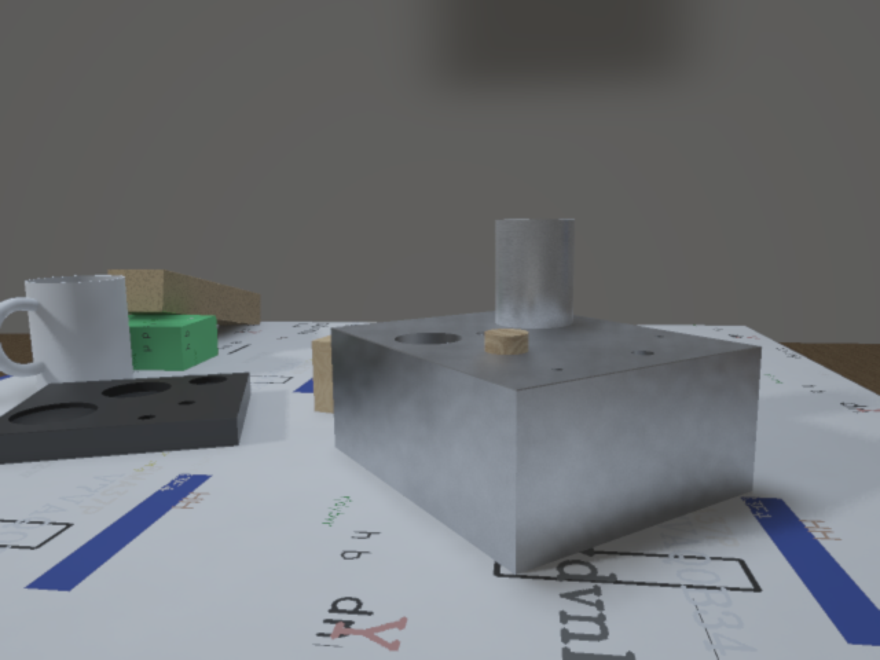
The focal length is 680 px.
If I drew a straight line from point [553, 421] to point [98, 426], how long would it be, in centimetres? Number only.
27.4
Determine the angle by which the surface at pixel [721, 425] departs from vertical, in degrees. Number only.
0
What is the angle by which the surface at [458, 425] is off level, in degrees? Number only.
90
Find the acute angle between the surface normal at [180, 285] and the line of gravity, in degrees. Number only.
90
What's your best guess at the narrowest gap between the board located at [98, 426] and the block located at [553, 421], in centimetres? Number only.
5.8
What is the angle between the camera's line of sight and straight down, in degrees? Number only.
81
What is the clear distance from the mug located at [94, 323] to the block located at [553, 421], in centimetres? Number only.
25.2
